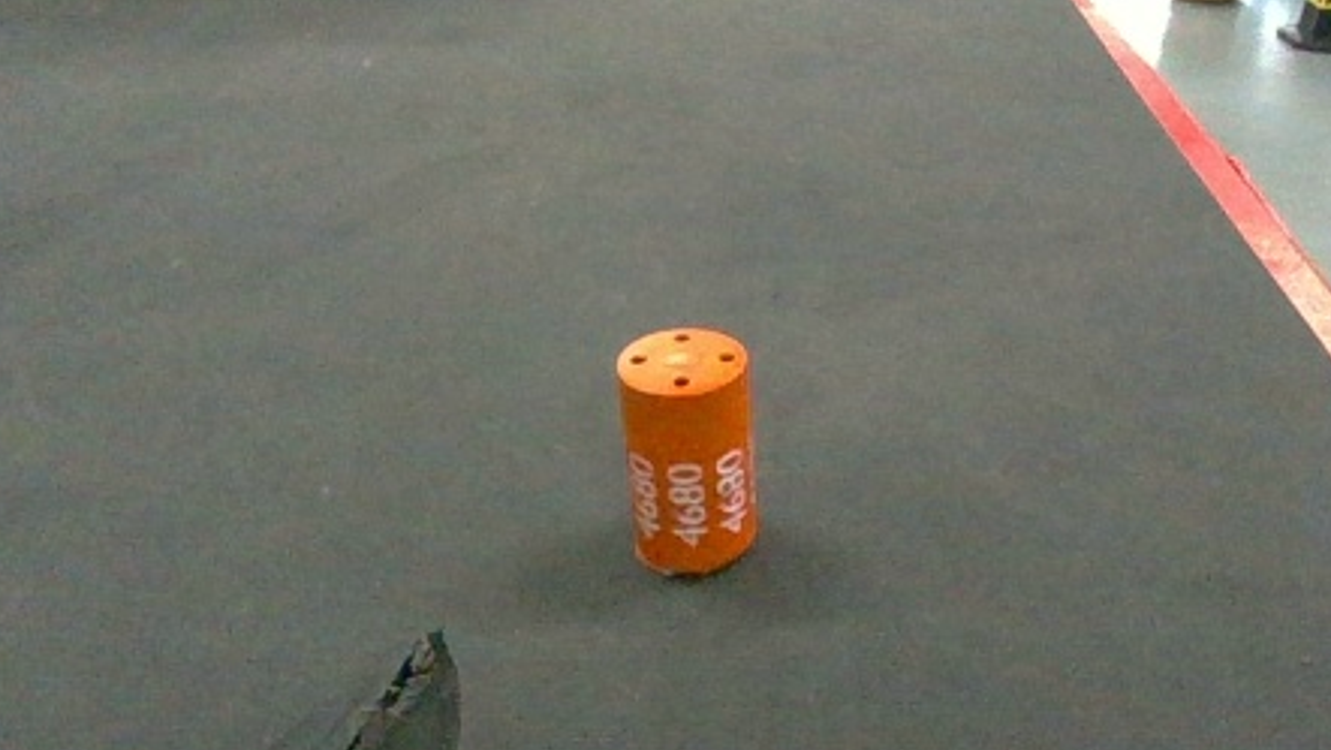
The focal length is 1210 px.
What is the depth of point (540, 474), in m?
0.48
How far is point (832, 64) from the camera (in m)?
1.02
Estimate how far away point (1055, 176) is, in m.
0.80
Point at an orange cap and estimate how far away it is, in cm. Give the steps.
Location: (688, 450)
Edge pixels: (681, 330), (695, 576)
Span in pixels = √((695 - 681)² + (576 - 330)²) = 246 px
Real span ≈ 8.7 cm
Depth = focal length · real span / span in pixels = 1210 · 8.7 / 246 = 42.8 cm
